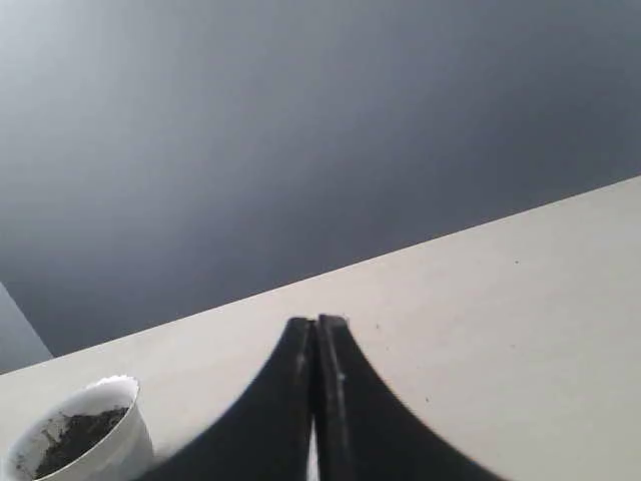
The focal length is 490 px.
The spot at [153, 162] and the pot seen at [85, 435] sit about 64.3cm from each other.
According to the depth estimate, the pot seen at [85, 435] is 46.5cm from the camera.
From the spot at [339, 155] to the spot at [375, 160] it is 7.2cm.
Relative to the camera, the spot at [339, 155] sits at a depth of 97.3cm.
